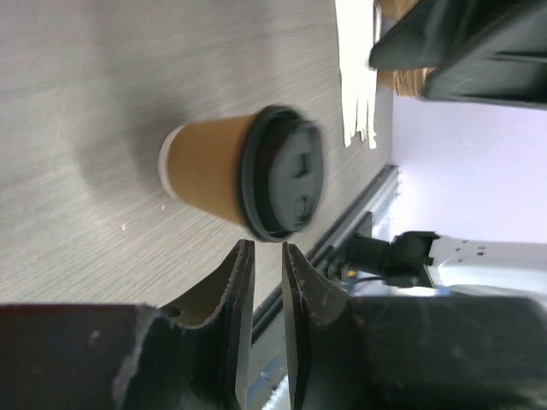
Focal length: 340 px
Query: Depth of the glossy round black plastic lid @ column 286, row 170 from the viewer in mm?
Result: 198
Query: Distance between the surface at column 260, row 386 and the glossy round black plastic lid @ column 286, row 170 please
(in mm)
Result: 333
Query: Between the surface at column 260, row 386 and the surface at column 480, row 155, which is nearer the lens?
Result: surface at column 260, row 386
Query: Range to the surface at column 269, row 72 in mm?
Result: 340
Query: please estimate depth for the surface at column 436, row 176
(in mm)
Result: 775
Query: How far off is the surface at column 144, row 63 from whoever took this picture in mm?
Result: 225
